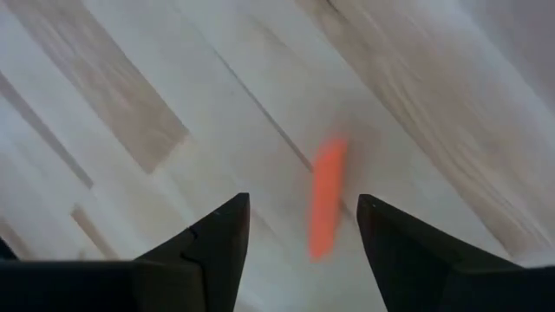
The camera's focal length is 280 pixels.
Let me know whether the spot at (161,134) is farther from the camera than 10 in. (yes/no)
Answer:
no
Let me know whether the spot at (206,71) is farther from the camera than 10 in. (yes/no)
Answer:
no
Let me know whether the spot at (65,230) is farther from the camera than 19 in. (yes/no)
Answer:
no
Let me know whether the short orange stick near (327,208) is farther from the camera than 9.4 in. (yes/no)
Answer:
no
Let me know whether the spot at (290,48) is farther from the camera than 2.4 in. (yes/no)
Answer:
yes
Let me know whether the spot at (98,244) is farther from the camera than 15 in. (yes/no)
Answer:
no
